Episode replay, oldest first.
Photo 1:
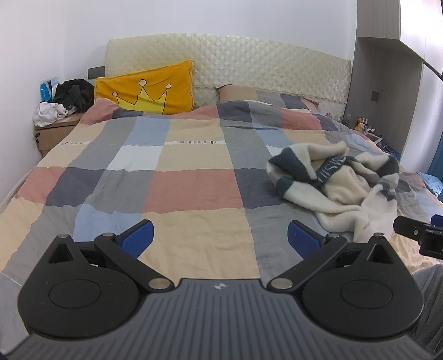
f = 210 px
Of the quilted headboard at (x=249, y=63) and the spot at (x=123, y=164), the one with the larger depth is the quilted headboard at (x=249, y=63).
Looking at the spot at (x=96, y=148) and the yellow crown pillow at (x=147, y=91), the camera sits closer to the spot at (x=96, y=148).
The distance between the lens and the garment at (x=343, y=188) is 49.8cm.
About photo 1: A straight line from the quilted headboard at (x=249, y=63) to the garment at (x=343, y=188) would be 105.3cm long.
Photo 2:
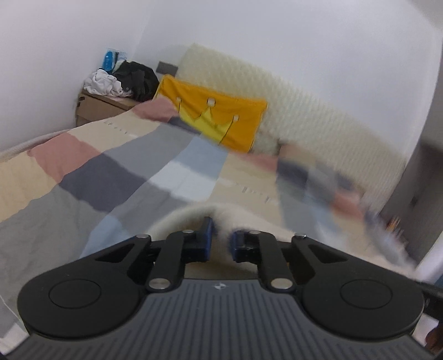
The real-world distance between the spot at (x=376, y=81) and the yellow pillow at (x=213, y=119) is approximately 121.8cm.
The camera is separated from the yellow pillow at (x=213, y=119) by 108.9cm.
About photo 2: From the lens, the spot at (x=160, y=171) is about 56.5cm away.
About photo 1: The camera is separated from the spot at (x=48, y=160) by 57.9cm.
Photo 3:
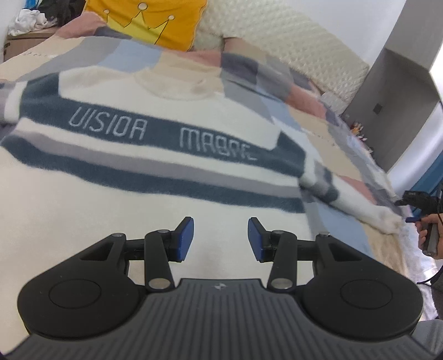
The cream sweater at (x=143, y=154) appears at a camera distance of 27.8cm.
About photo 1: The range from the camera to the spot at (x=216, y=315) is 4.6cm.
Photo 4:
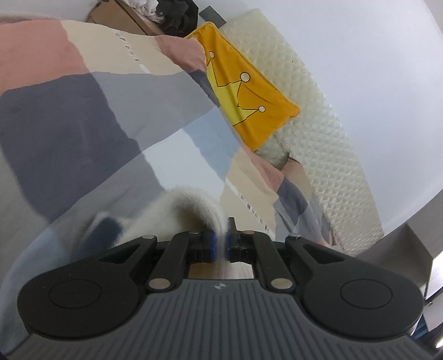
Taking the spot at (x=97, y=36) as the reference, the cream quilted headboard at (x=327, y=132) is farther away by 70.8cm.
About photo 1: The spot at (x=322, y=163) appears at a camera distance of 58.0cm.
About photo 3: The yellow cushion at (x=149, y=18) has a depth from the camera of 72.2cm.
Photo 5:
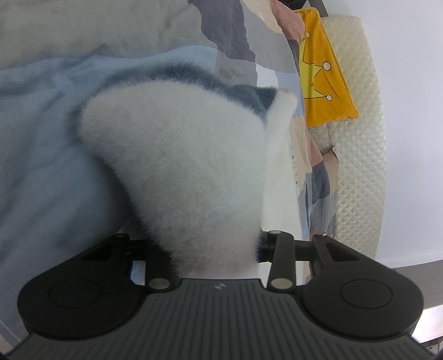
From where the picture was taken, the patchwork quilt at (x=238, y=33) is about 28.3cm away.
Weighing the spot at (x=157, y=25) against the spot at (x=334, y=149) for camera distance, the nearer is the spot at (x=157, y=25).
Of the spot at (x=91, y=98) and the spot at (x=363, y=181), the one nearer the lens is the spot at (x=91, y=98).
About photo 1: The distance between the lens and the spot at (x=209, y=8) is 106.4cm.
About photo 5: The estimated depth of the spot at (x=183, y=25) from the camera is 16.5cm.
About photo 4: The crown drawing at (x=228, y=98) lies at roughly 82.3cm from the camera.
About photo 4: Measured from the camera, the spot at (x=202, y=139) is 50.3cm away.
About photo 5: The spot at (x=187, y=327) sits 4.2cm from the camera.
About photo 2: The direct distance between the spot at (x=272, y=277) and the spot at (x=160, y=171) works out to 53.9cm.
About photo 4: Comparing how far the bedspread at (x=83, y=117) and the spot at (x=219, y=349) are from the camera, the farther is the bedspread at (x=83, y=117).
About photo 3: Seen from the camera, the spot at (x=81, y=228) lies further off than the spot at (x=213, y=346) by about 12.8cm.
